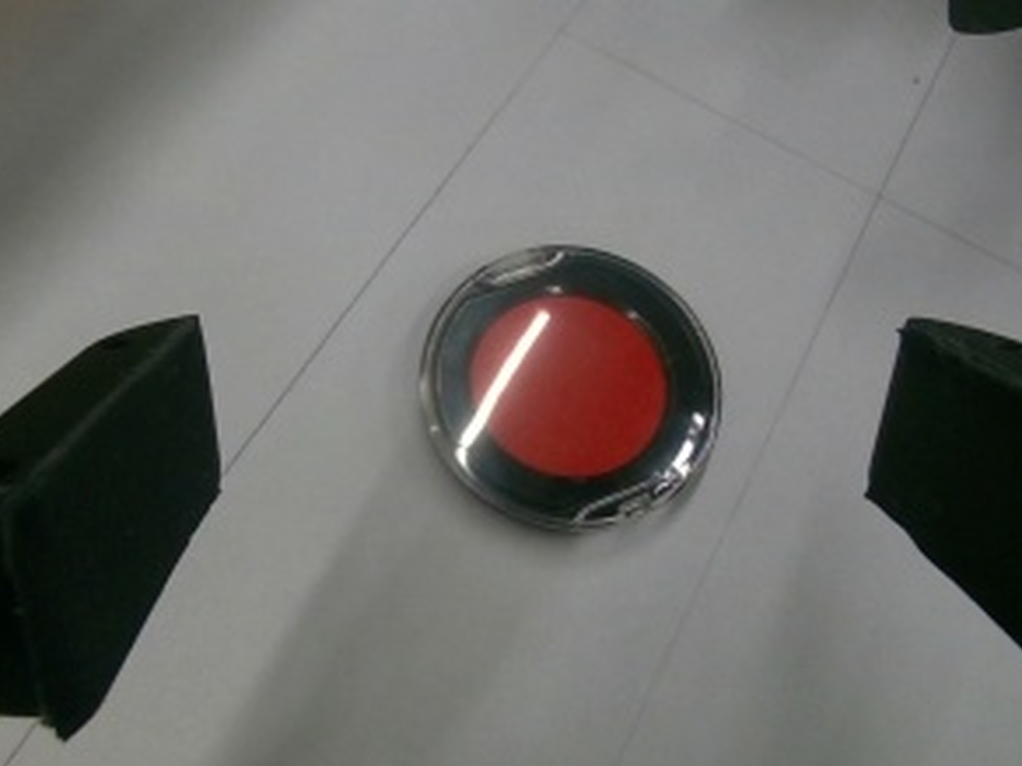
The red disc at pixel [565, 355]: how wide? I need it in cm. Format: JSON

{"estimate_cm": 4.0}

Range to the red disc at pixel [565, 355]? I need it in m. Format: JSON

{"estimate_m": 0.158}

